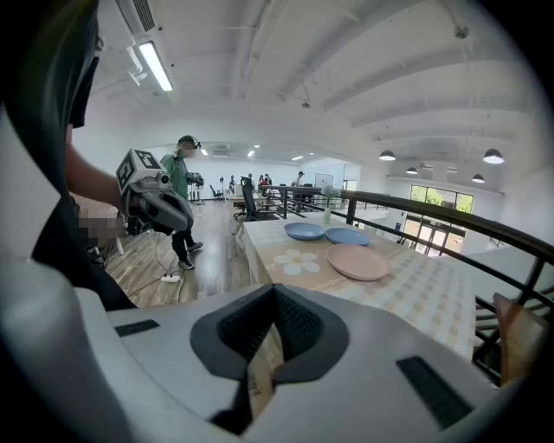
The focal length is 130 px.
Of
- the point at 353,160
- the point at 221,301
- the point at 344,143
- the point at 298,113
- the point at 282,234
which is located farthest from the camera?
the point at 353,160

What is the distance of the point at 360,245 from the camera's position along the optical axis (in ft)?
1.816

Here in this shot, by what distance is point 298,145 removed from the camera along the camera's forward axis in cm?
382.0

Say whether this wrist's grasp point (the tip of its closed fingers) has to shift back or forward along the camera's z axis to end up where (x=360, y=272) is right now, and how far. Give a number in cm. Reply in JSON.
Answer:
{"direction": "forward", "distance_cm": 29.3}

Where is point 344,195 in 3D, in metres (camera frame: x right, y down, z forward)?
(0.629, -0.227, 1.100)

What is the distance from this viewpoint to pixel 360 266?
1.449 feet

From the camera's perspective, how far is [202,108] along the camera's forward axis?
2.650 m

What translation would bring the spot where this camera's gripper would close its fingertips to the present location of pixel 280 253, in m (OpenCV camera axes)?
(0.024, 0.092, 0.437)

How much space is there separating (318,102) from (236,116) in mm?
2571

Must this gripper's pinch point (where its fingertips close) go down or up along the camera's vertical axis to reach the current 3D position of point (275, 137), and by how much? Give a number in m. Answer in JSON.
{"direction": "up", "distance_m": 2.529}

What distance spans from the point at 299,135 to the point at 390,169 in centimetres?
483.3

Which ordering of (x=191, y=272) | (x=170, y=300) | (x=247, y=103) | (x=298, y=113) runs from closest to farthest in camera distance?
(x=170, y=300), (x=191, y=272), (x=247, y=103), (x=298, y=113)

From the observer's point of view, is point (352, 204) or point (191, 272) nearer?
point (352, 204)

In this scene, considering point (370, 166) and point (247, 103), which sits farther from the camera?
point (370, 166)

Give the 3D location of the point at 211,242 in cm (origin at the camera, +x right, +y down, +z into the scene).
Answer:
(-119.2, 42.3, 225.8)

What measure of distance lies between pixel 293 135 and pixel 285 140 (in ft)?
1.086

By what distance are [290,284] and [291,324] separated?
313 mm

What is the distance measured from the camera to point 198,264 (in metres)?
1.589

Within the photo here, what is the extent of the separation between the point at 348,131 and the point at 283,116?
2476 millimetres

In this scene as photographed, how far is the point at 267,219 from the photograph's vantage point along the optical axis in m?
1.945

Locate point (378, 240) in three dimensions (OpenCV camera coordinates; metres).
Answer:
(0.634, 0.125, 0.681)

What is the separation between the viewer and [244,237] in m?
0.867

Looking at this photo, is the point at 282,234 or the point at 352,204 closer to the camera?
the point at 282,234

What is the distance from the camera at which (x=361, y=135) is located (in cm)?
395.2

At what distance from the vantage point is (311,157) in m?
5.452

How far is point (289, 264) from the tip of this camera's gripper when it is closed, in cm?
38.6

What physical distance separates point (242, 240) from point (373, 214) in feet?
20.701
